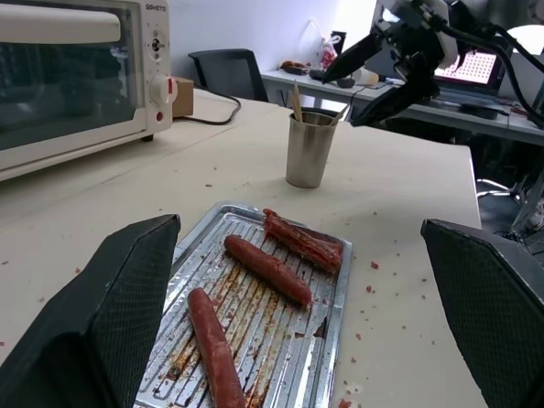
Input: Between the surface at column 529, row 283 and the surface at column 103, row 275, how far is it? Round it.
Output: 8 centimeters
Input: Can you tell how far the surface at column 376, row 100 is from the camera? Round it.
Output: 41 centimeters
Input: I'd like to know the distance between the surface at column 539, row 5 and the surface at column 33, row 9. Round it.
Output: 46 centimeters
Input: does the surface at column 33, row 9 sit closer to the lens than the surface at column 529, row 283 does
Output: no
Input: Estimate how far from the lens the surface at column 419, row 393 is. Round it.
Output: 22 centimeters
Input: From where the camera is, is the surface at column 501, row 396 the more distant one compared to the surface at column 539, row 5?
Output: no
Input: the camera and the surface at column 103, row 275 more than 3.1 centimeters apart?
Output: yes
